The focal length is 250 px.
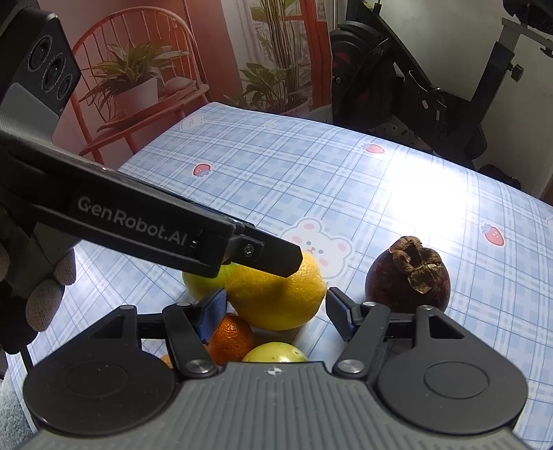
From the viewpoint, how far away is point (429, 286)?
127mm

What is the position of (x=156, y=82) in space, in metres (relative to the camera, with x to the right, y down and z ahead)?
(-0.359, -0.442, 0.638)

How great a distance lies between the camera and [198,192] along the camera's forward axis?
0.973 ft

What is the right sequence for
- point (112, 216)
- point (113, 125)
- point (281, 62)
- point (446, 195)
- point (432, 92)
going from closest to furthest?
point (112, 216)
point (446, 195)
point (432, 92)
point (113, 125)
point (281, 62)

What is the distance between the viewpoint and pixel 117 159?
0.724 metres

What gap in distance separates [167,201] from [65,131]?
2.724 ft

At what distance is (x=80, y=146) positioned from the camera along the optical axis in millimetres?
614

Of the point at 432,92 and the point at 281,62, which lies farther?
the point at 281,62

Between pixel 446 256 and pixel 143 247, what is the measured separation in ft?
0.745

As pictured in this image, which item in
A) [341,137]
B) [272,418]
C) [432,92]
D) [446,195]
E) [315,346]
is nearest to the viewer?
[272,418]

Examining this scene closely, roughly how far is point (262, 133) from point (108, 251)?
0.875ft

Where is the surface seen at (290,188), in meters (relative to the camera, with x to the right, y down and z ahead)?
(0.017, -0.042, 0.275)

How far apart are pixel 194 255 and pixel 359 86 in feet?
3.613

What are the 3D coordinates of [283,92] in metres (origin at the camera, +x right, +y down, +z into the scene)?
(0.033, -0.505, 0.870)

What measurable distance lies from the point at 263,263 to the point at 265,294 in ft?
0.097

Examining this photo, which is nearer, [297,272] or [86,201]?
[86,201]

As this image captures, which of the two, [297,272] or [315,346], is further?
[315,346]

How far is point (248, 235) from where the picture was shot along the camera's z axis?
11.3 cm

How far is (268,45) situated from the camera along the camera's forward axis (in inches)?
28.67

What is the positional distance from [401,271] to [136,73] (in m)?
0.815

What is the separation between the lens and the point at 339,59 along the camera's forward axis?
0.905 m

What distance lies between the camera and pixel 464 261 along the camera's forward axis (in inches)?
7.21

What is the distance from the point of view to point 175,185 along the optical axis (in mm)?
315
